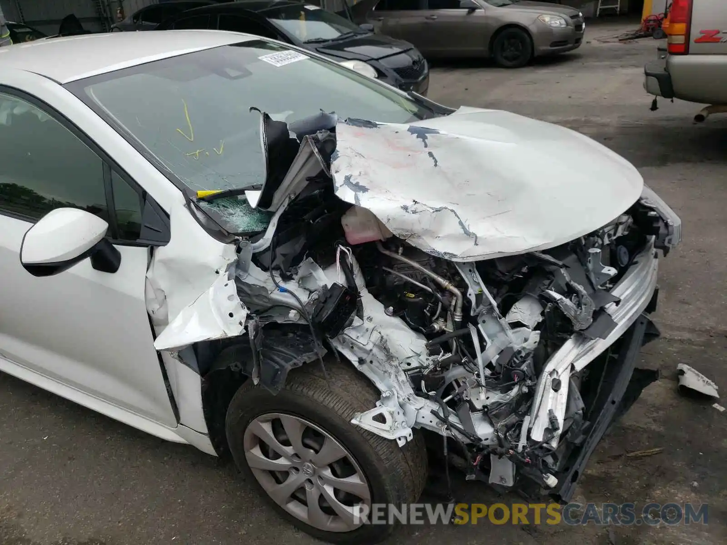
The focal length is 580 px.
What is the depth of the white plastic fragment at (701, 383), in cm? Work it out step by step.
Edges: (677, 373), (718, 387)
Actual size ≈ 20.6 cm
Size in pixels = √((718 - 677)² + (387 - 373)²) = 43 px
Distance from the camera = focal length · actual size / size in pixels = 580 · 20.6 / 43 = 277.9 cm
